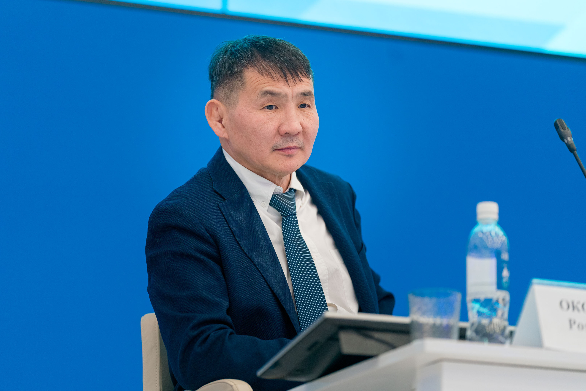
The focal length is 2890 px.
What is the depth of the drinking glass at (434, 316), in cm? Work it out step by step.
Edges: (409, 312), (460, 312)
Real size ~ 7.2 cm
Size in pixels = 460 - 409 = 51 px
Depth = focal length * real size / size in pixels = 2890 * 7.2 / 51 = 408.0 cm
